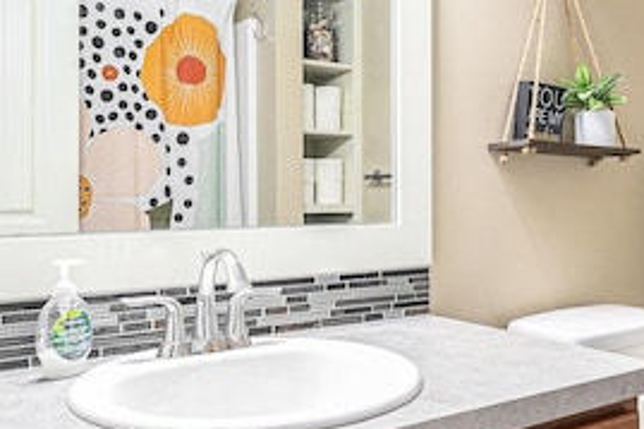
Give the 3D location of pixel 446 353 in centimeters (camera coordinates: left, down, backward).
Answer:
(-21, 23, -122)

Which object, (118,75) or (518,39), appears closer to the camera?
(118,75)

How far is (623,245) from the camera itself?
1946mm

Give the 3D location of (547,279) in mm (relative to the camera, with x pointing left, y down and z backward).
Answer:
(-545, 156, -1770)

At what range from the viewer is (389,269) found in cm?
152

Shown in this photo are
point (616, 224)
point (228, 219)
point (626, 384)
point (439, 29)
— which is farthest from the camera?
point (616, 224)

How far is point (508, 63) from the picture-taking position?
5.64 feet

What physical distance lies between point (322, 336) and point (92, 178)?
1.56 feet

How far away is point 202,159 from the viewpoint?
133cm

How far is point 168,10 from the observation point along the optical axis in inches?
50.9

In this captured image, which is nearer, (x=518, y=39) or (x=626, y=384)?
(x=626, y=384)

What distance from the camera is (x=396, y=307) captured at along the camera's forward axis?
153cm

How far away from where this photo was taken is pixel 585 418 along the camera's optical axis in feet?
3.45

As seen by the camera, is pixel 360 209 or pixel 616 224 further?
pixel 616 224

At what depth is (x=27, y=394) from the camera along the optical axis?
1039 mm

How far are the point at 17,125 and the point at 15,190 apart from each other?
10 centimetres

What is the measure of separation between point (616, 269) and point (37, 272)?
1417mm

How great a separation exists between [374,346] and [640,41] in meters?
1.29

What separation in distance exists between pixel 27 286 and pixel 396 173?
0.72m

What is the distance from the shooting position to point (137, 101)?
4.16ft

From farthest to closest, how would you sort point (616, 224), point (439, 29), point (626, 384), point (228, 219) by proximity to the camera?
point (616, 224), point (439, 29), point (228, 219), point (626, 384)

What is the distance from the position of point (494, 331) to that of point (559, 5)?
88 cm

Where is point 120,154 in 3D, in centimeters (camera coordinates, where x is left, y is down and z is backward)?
(32, -10, -125)
